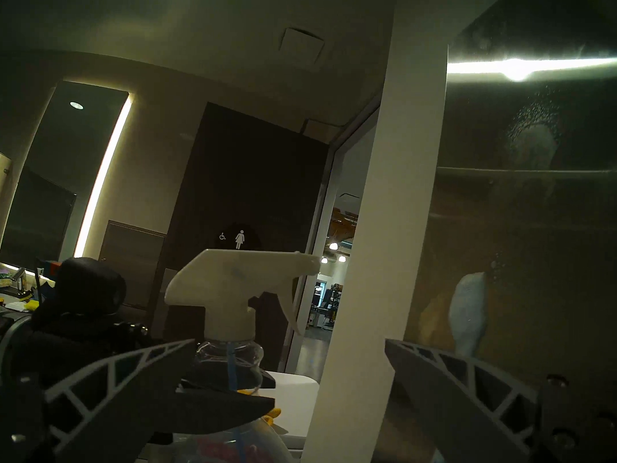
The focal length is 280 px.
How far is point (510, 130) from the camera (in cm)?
19.5
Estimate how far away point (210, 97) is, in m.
1.937
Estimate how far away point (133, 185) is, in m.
1.843
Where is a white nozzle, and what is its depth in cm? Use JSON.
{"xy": [243, 280], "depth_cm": 17.8}
